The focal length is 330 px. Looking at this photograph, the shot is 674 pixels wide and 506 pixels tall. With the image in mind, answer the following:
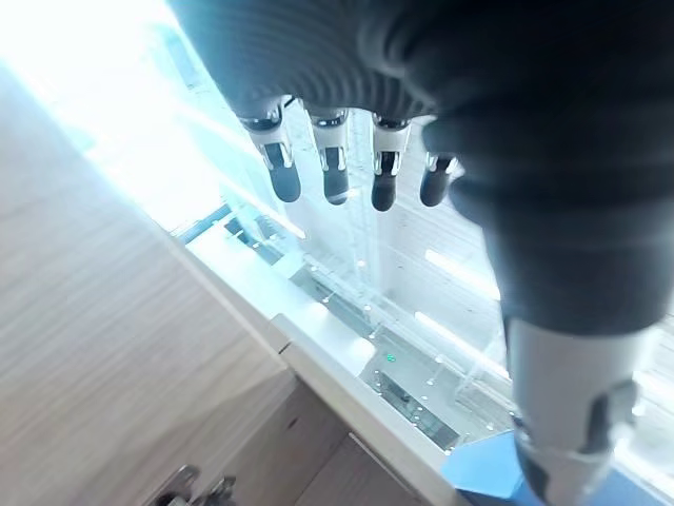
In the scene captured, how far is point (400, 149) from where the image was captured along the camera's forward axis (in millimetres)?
181

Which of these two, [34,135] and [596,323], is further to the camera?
[34,135]

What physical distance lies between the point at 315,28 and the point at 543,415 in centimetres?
10.5

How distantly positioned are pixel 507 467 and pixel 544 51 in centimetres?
18.6

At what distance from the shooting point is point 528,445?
0.326ft

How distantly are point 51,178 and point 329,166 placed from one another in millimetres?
166

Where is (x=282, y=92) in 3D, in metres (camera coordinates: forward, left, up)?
(0.084, 0.016, 0.046)

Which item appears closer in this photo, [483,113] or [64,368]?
[483,113]

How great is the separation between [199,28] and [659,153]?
87 mm

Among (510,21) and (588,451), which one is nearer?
(510,21)

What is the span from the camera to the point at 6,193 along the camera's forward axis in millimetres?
179

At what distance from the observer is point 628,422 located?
0.268ft

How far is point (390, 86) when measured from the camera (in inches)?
2.95

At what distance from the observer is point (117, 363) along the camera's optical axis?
0.618 ft

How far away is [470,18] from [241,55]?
5.3 centimetres

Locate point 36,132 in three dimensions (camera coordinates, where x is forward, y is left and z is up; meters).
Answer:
(0.198, 0.186, 0.084)

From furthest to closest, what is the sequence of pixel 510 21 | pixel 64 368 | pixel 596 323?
pixel 64 368 > pixel 596 323 > pixel 510 21

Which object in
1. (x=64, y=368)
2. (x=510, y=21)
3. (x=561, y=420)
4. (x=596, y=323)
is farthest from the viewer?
(x=64, y=368)

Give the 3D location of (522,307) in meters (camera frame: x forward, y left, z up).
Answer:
(0.071, -0.039, -0.008)

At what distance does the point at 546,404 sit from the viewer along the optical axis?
8.4cm

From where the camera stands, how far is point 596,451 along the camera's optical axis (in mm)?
89

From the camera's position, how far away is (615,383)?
0.239 ft

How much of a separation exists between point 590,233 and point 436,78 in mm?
36
